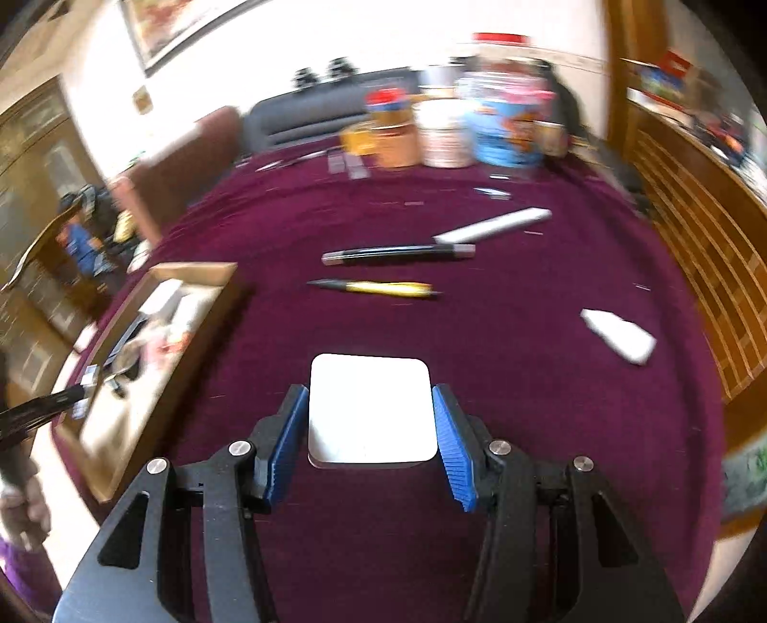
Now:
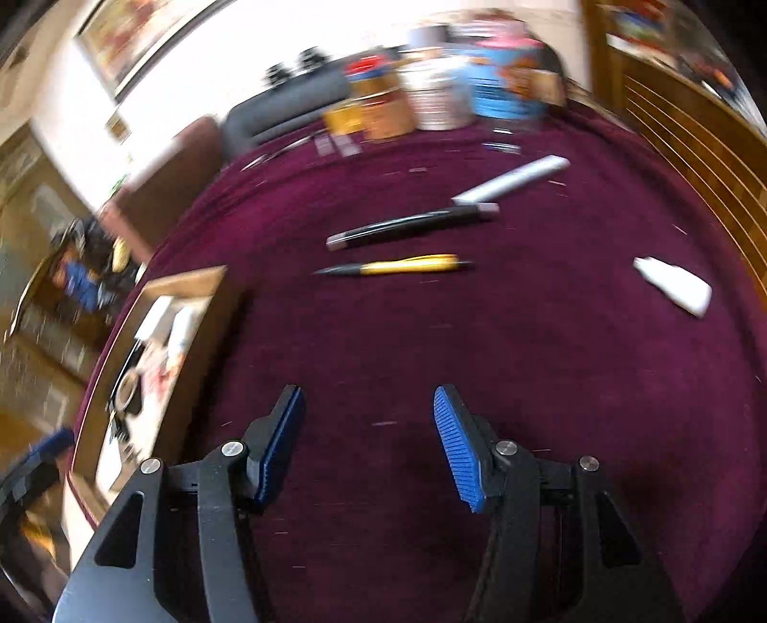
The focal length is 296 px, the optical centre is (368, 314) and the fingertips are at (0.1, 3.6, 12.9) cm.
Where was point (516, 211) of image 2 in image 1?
[490, 254]
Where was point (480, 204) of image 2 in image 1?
[457, 246]
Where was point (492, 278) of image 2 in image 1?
[457, 310]
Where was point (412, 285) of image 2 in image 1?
[387, 306]
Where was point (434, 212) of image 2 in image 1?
[418, 245]
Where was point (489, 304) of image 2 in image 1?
[451, 333]
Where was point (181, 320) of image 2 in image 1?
[189, 303]
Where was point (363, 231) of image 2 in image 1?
[356, 253]
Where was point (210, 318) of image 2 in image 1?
[217, 307]
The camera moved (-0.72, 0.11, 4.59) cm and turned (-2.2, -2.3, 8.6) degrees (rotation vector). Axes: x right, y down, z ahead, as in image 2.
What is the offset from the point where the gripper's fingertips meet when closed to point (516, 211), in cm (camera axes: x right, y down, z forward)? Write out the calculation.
Same point in image 1: (490, 254)
Lens distortion: too large to triangulate
Estimated depth ~ 22.7 cm
Right of the camera ~ 13.1 cm
Down from the camera ~ -9.1 cm
From the fingertips = (right, down, depth) - fingertips = (13.1, -9.1, 22.7) - (0.1, 3.6, 12.9) = (13.0, -12.7, 9.8) cm
Is that point where the fingertips would close? no
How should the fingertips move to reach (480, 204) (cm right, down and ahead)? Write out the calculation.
Same point in image 1: (457, 246)
Lens distortion: too large to triangulate
Estimated depth ~ 22.9 cm
Right of the camera ~ 9.6 cm
Down from the camera ~ -9.4 cm
From the fingertips = (right, down, depth) - fingertips = (9.6, -9.4, 22.9) - (0.1, 3.6, 12.9) = (9.5, -13.0, 10.0) cm
Is that point where the fingertips would close? no
